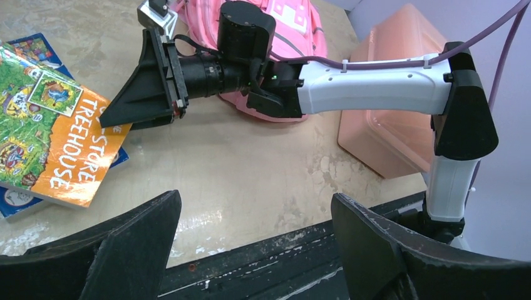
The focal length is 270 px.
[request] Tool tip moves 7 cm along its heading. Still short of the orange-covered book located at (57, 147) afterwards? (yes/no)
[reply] Yes
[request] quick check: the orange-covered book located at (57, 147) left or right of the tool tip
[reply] Left
